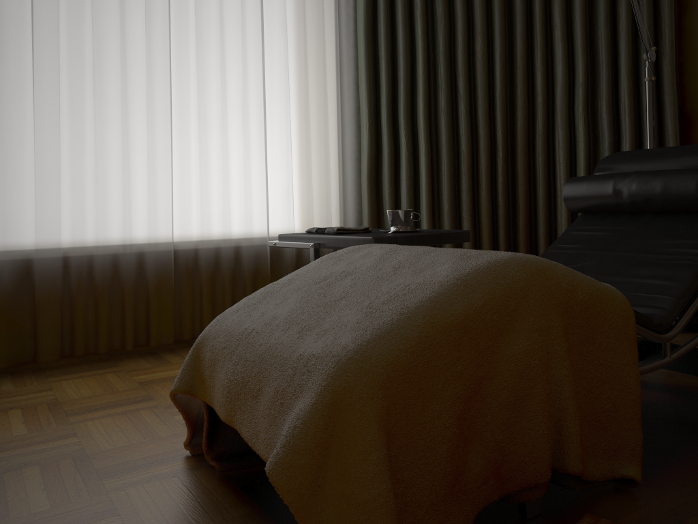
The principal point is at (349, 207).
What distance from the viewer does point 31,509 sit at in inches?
49.6

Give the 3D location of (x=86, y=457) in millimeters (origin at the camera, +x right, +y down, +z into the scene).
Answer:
(-662, 630, 1520)

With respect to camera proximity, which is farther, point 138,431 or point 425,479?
point 138,431

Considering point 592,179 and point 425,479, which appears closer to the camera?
point 425,479

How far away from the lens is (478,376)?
3.62 ft

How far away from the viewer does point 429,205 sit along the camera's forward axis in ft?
9.82

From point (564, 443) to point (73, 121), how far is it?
215cm

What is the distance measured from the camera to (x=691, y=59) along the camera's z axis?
2.94m

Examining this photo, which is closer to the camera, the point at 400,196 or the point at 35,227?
the point at 35,227

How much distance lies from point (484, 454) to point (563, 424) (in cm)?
18

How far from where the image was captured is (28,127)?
2.38 meters

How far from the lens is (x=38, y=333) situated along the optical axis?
92.4 inches

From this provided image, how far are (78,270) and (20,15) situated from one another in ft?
3.37

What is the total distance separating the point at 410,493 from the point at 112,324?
1.87 metres

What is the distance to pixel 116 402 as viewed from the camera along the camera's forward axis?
1955mm

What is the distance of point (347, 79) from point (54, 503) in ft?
7.75

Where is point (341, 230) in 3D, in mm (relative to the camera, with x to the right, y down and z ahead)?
(-25, 80, 2135)

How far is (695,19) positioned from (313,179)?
202 centimetres

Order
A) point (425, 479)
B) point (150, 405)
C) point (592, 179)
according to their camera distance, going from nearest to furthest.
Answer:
point (425, 479)
point (150, 405)
point (592, 179)

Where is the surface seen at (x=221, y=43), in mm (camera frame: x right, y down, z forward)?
(-587, -754, 2764)

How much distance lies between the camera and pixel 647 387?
1.97m

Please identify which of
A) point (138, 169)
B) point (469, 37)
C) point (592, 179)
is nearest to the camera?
point (592, 179)

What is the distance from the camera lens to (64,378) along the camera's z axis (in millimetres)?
2254
